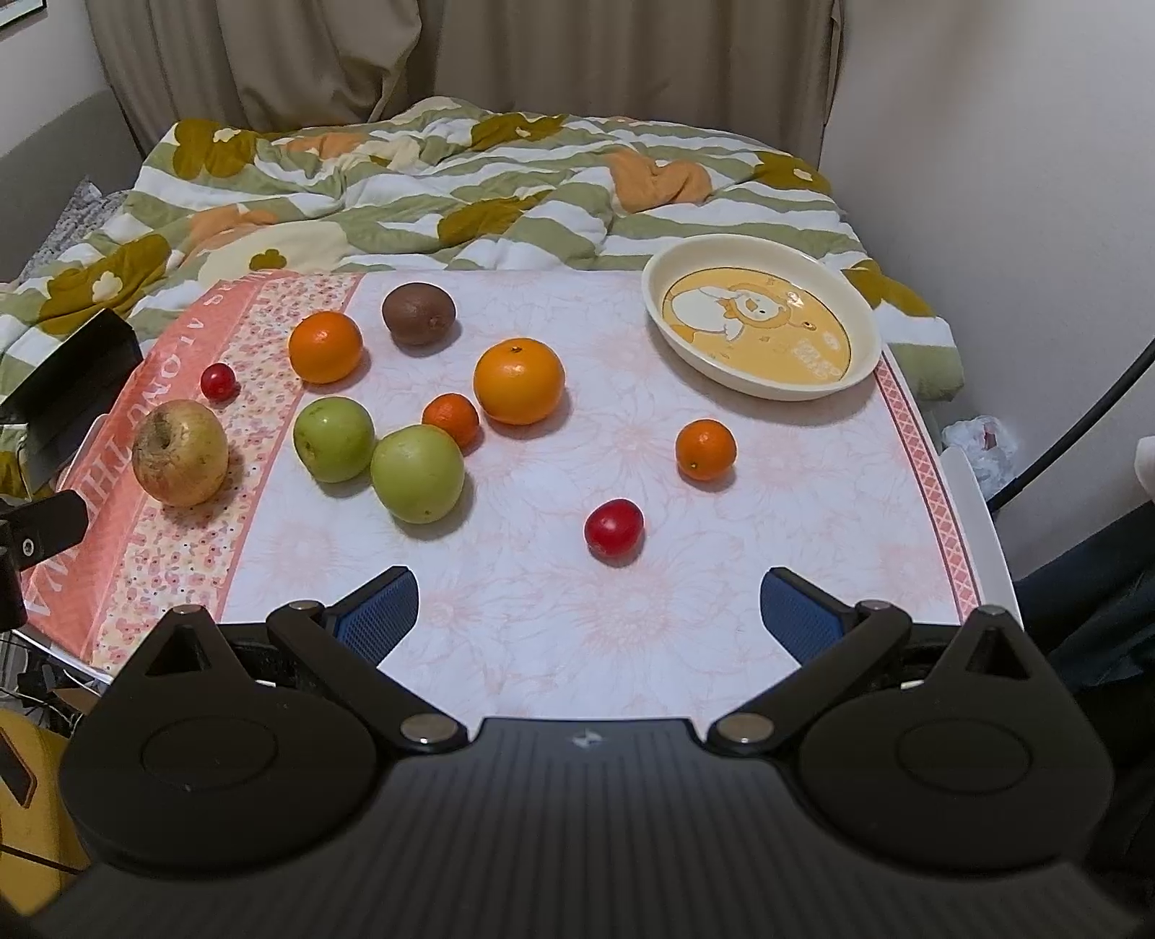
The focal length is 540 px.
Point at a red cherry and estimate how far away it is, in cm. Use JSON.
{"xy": [615, 526], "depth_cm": 28.7}
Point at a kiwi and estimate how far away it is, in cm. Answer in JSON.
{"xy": [419, 314], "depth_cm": 37.5}
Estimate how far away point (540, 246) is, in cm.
73.5
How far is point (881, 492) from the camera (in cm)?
33.0
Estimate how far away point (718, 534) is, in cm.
31.1
